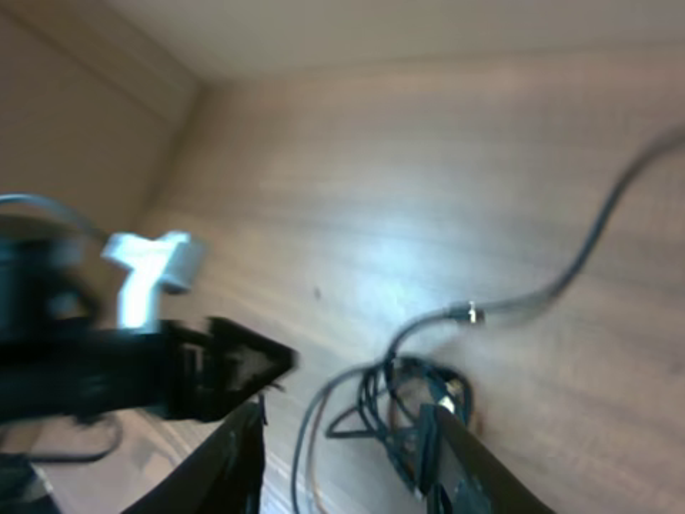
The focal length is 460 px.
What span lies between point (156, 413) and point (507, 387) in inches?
11.49

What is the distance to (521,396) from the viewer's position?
404 millimetres

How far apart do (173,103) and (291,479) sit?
72.9 centimetres

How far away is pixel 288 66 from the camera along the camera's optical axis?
0.75 meters

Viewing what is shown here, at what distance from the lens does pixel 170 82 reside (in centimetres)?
89.3

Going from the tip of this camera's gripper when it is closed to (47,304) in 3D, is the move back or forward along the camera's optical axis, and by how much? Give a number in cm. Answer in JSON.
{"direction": "forward", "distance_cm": 17.0}

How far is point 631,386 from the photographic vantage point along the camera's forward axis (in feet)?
1.18

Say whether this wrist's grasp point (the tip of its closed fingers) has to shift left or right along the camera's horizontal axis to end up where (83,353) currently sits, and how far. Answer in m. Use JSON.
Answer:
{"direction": "left", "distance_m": 0.160}

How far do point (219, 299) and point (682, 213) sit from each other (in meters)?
0.56

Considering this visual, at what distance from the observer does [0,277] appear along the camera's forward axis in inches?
9.65

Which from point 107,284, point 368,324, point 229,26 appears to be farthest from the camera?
point 107,284

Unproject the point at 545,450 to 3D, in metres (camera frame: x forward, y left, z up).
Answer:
(0.379, -0.168, -0.160)

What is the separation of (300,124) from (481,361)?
454mm

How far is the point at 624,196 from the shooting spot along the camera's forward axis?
409 mm

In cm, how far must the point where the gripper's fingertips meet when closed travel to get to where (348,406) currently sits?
42.3

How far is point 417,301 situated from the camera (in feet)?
1.62

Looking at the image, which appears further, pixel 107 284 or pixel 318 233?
pixel 107 284

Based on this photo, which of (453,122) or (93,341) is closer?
(93,341)

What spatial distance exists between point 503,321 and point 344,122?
14.44 inches

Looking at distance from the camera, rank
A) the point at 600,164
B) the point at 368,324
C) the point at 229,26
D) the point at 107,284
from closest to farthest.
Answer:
1. the point at 600,164
2. the point at 368,324
3. the point at 229,26
4. the point at 107,284

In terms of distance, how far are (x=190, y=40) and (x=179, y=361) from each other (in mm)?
686

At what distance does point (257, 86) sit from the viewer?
81.7 cm

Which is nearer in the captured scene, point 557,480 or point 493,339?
point 557,480

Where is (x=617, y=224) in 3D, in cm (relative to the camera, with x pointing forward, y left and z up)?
(40.5, -24.4, 2.9)

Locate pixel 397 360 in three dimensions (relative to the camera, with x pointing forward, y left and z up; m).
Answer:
(0.484, -0.058, -0.108)

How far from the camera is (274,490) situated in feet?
1.69

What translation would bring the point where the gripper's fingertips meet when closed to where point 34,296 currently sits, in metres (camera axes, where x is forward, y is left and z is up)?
(0.162, 0.171, 0.013)
